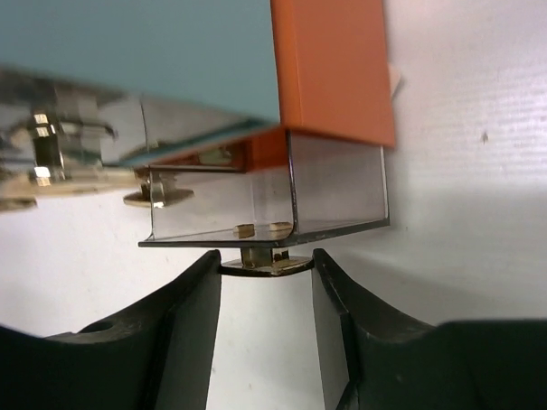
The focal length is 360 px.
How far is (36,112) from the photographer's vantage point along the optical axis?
0.222ft

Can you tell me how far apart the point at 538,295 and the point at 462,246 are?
0.093 ft

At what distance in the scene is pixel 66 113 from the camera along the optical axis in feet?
0.228

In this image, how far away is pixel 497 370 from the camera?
0.030 meters

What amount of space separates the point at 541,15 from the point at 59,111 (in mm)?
145

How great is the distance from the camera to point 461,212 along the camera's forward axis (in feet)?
0.437

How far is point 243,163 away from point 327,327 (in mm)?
122

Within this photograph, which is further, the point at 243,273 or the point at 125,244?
the point at 125,244

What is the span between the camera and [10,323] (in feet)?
1.735

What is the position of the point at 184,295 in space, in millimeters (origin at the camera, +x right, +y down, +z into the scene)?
(-23, 24, 95)

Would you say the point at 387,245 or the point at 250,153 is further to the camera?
the point at 250,153

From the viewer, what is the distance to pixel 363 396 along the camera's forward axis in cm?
5.9

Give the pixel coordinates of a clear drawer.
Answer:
[337,186]

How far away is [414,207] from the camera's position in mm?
144

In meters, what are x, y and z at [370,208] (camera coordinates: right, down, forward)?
(0.036, 0.001, 0.132)

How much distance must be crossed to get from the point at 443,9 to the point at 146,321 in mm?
148

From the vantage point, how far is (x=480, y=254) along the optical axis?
0.129 meters
